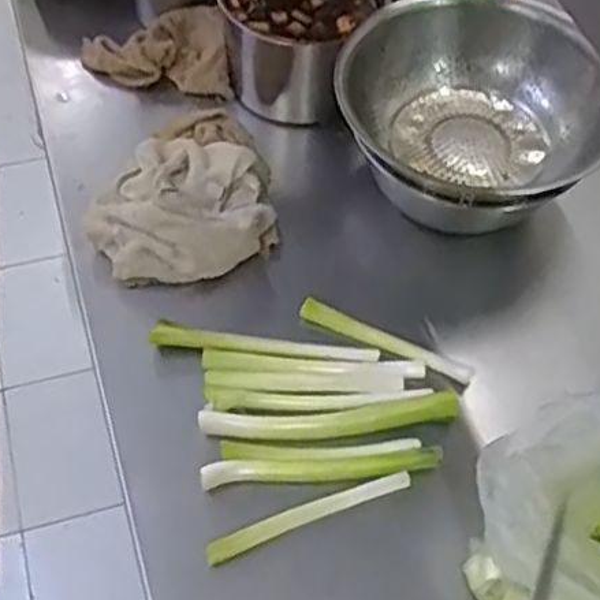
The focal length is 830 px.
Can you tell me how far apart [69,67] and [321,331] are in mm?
446

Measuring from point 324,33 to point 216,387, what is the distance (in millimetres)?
387

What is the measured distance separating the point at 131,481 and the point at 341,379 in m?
0.195

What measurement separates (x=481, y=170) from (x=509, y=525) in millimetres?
376

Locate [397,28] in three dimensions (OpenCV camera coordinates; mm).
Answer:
(92, -258, 805)

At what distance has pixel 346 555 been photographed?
2.175 feet

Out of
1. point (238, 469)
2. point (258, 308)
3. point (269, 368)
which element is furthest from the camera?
point (258, 308)

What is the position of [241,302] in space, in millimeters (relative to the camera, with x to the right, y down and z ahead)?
(-56, 3, 803)

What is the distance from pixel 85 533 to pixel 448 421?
1000mm

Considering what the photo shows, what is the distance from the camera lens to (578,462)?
0.588m

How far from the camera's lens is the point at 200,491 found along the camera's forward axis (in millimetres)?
659

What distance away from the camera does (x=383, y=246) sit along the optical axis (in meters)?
0.864

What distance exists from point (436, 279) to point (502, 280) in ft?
0.211

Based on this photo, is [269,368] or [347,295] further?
[347,295]

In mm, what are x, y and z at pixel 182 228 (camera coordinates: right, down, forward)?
(-104, -63, 744)

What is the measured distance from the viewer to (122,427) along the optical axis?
697 millimetres

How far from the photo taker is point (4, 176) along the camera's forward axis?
2066 mm

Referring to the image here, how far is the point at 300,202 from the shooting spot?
0.916 meters

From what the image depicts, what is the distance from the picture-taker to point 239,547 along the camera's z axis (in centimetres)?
63.2

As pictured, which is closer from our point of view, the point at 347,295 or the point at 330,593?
the point at 330,593

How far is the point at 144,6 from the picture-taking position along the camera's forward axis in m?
0.954

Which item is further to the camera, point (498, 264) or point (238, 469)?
point (498, 264)

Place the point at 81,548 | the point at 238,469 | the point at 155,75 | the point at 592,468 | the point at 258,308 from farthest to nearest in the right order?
the point at 81,548 → the point at 155,75 → the point at 258,308 → the point at 238,469 → the point at 592,468
